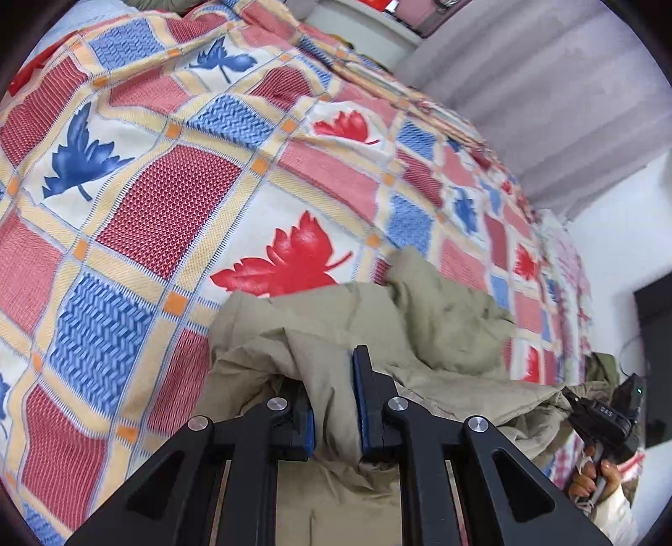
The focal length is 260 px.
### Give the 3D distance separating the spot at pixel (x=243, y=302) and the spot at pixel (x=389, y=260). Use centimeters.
22.4 centimeters.

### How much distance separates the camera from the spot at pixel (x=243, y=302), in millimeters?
192 millimeters.

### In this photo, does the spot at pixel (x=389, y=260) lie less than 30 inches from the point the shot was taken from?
Yes.

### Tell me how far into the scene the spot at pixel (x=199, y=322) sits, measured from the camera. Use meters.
0.197 meters.

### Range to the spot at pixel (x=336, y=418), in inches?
3.2 inches.

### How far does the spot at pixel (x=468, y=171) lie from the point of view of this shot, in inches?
22.1 inches.

